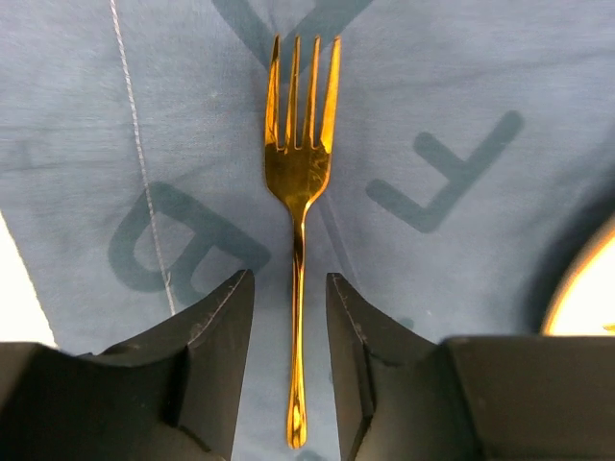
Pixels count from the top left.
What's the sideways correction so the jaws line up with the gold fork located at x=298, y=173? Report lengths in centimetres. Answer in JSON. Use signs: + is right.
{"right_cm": 0.4}
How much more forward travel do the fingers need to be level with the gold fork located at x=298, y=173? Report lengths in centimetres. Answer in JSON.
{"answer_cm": 2.1}
